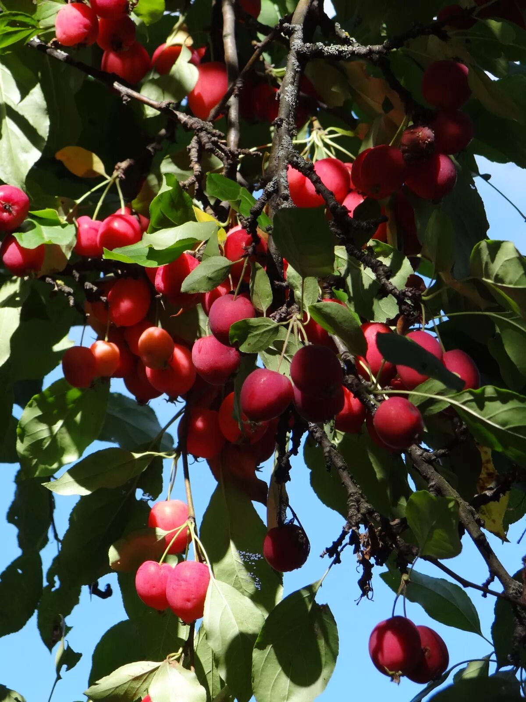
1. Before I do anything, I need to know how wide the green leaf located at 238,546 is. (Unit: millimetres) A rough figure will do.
31
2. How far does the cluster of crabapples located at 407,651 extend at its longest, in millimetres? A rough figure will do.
35
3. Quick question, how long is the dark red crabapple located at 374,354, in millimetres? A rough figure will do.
28
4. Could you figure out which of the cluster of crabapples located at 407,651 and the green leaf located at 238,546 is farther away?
green leaf
